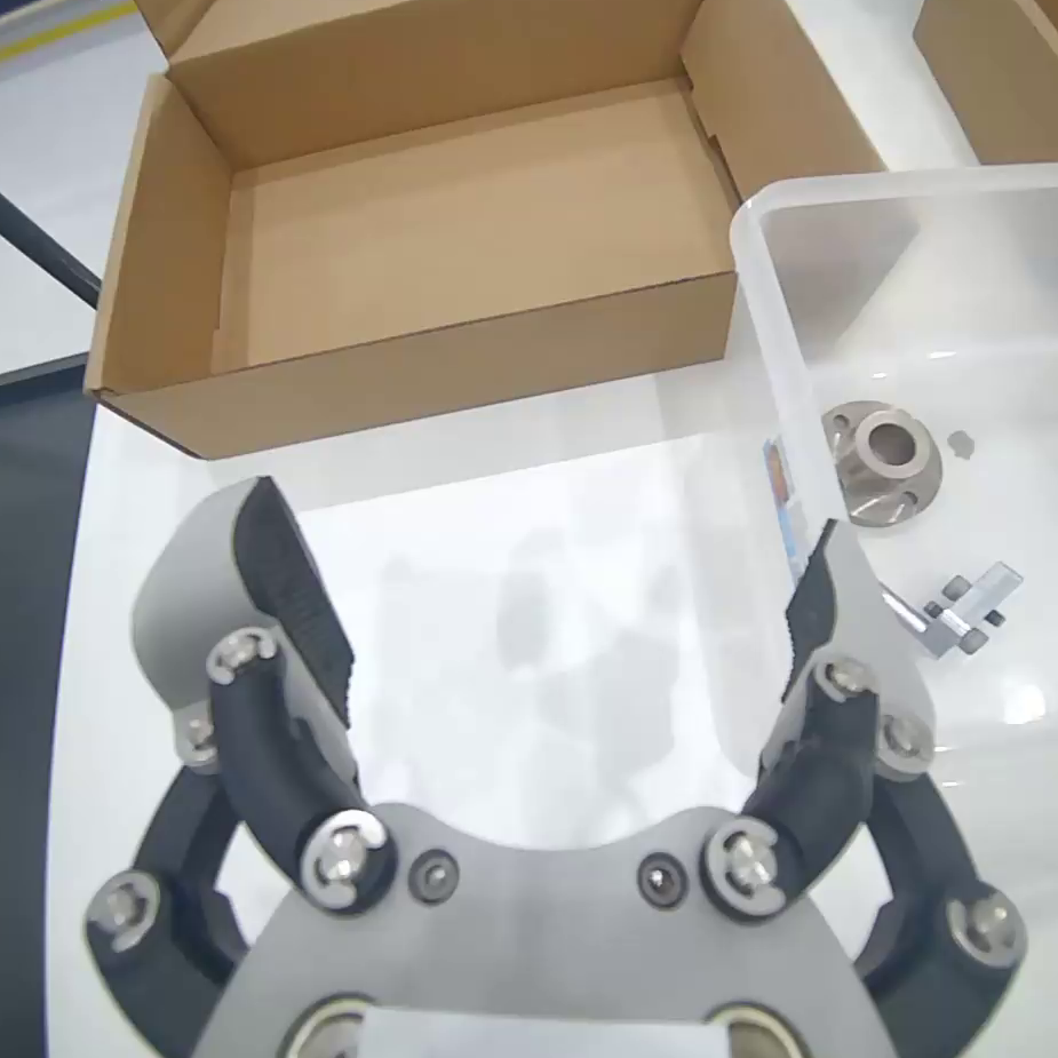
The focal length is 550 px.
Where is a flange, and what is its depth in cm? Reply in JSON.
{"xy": [880, 455], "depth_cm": 22.8}
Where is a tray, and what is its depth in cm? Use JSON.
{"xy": [771, 269], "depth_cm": 16.7}
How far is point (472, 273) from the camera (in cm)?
29.5
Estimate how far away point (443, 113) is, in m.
0.33
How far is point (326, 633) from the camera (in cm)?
10.9
